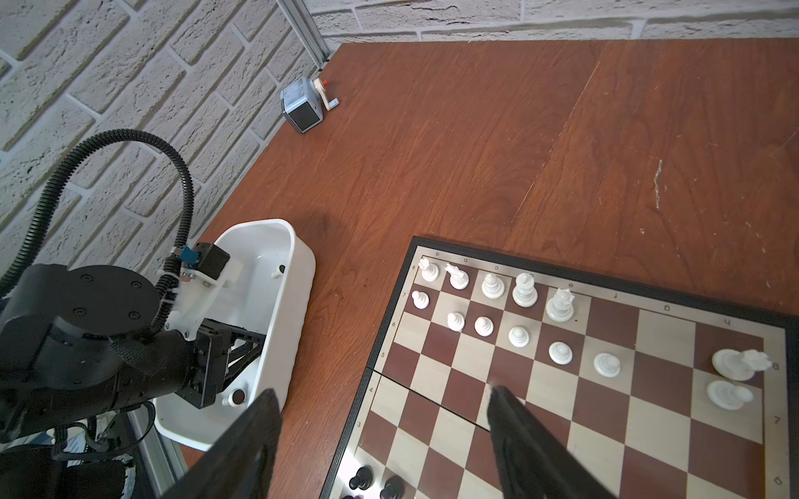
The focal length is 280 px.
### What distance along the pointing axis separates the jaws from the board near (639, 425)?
58 millimeters

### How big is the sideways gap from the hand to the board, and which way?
right: 181 millimeters

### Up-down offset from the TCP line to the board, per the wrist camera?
down: 107 millimeters

